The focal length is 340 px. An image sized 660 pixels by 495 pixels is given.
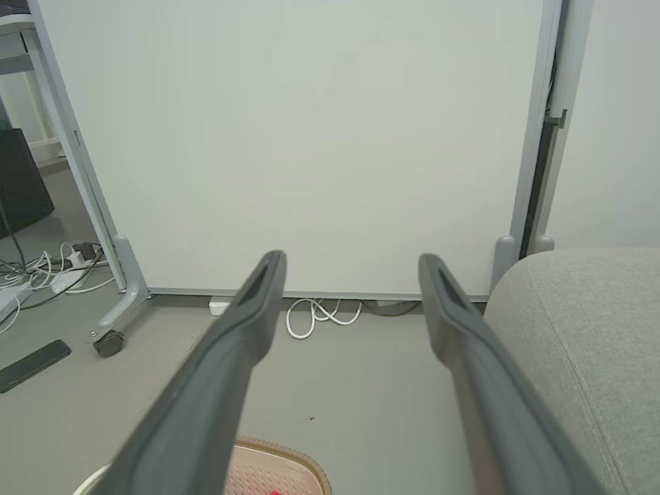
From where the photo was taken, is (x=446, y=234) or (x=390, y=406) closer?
(x=390, y=406)

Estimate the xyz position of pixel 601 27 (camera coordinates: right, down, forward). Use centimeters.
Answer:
(45.2, -36.9, 50.7)

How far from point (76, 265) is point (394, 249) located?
1183 millimetres

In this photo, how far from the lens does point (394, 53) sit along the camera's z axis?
59.6 centimetres

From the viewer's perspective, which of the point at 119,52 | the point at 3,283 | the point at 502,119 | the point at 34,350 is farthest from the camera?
the point at 3,283

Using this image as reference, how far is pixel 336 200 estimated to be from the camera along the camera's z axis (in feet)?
2.46

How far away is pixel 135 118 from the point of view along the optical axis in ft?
2.47

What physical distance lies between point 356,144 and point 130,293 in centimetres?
73.5

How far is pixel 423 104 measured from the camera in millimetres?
625

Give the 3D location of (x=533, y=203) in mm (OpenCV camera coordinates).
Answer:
(434, -93, 685)

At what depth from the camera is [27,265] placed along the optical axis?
135.0cm

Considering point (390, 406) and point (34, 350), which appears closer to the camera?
point (390, 406)

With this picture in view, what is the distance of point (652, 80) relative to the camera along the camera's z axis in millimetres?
523

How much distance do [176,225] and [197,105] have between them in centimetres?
30.4

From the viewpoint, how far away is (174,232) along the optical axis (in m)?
0.88

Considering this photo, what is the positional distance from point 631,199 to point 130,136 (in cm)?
107.5

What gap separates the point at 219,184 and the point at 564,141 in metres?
0.72

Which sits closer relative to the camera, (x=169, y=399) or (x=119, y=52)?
(x=169, y=399)

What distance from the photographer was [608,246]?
2.219ft

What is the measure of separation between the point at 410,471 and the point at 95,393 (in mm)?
683

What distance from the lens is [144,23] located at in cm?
65.7

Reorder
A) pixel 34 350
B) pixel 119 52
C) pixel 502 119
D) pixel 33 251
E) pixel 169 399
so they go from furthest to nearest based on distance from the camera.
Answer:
1. pixel 33 251
2. pixel 34 350
3. pixel 119 52
4. pixel 502 119
5. pixel 169 399

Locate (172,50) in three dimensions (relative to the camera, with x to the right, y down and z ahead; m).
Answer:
(-0.309, -0.387, 0.671)
